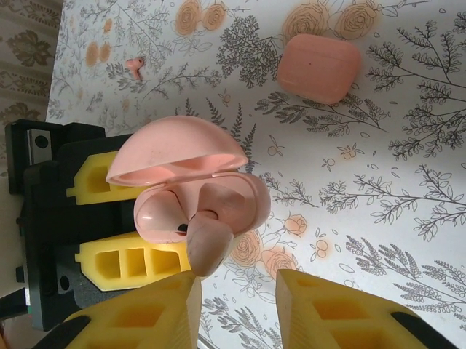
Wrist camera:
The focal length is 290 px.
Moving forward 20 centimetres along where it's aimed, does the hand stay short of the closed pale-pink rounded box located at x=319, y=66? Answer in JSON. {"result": false}
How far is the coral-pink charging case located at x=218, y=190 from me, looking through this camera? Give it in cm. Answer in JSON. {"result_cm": 9.7}
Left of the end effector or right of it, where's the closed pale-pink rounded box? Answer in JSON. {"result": "right"}
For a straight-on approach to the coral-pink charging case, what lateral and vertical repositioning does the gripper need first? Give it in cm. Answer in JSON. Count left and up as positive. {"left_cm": 0.7, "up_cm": 2.6}
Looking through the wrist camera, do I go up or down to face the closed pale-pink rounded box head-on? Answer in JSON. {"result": "up"}
